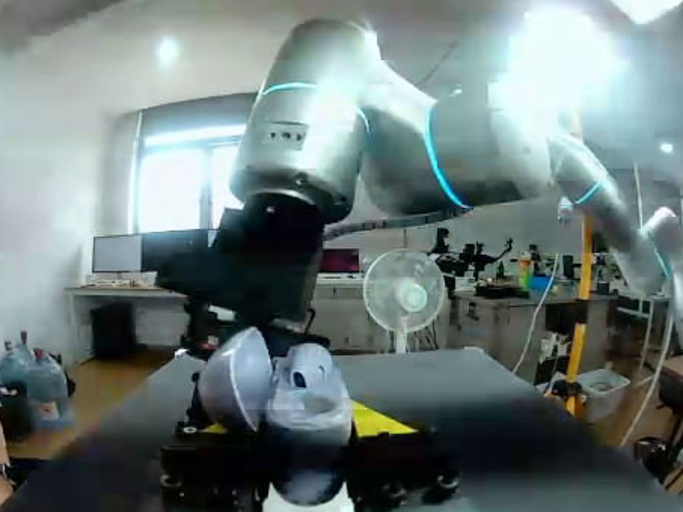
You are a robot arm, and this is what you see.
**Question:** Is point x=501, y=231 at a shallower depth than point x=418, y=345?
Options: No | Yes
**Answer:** No

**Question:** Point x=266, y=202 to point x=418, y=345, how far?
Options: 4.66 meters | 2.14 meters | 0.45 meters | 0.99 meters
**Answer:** 2.14 meters

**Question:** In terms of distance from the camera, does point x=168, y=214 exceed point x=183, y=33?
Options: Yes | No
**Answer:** Yes

